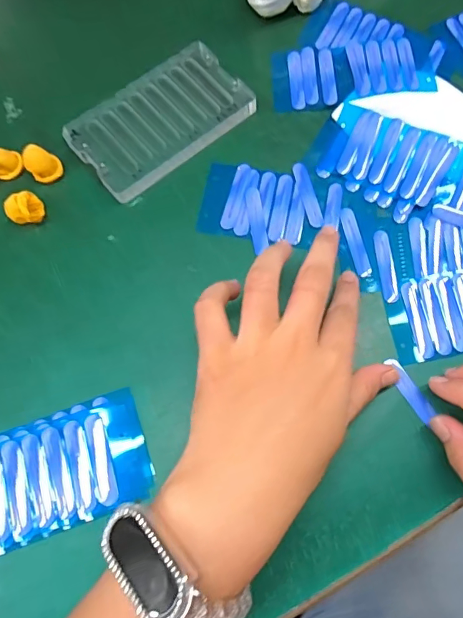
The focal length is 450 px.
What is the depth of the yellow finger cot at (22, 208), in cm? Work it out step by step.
Edges: (3, 207), (45, 208)
Real size: about 2.7 cm
Size in pixels = sqrt((45 - 3)^2 + (208 - 207)^2) = 42 px
Depth = focal length * real size / size in pixels = 450 * 2.7 / 42 = 28.9 cm
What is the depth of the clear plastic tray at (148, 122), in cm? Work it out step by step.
Edges: (100, 182), (242, 80)
Real size: about 12.4 cm
Size in pixels = sqrt((242 - 100)^2 + (182 - 80)^2) = 175 px
Depth = focal length * real size / size in pixels = 450 * 12.4 / 175 = 31.9 cm
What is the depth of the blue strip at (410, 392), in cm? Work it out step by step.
Edges: (386, 360), (431, 420)
Real size: about 4.6 cm
Size in pixels = sqrt((431 - 386)^2 + (420 - 360)^2) = 75 px
Depth = focal length * real size / size in pixels = 450 * 4.6 / 75 = 27.6 cm
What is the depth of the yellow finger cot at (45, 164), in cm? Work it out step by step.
Edges: (26, 146), (57, 181)
Real size: about 3.2 cm
Size in pixels = sqrt((57 - 26)^2 + (181 - 146)^2) = 47 px
Depth = focal length * real size / size in pixels = 450 * 3.2 / 47 = 30.6 cm
